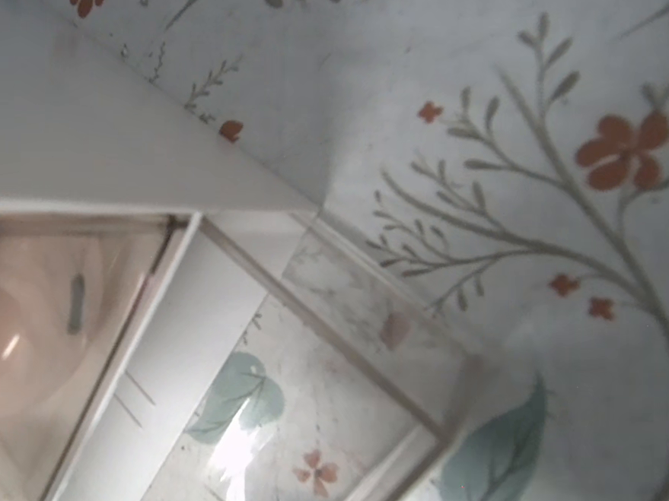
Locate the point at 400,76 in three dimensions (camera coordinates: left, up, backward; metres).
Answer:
(-0.012, 0.034, -0.119)

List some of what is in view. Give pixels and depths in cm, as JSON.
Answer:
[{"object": "pulled-out bottom tray", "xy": [316, 445], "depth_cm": 12.9}]

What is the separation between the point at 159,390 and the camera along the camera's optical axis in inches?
5.55

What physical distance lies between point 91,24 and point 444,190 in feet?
0.38

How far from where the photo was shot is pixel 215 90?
0.441 feet

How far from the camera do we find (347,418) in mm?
126

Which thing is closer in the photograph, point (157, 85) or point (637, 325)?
point (637, 325)

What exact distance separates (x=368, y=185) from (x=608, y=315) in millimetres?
49

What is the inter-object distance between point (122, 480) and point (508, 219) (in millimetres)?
128

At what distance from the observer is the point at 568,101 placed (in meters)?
0.11

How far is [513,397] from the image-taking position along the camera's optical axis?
0.11 meters

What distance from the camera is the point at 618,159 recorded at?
10.8 cm

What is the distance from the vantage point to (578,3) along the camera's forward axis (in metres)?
0.11

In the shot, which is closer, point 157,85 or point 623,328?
point 623,328

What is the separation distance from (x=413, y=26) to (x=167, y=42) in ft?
0.21

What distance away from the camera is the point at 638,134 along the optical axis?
0.11m

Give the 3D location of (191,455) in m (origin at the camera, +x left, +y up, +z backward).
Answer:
(0.042, -0.056, -0.141)
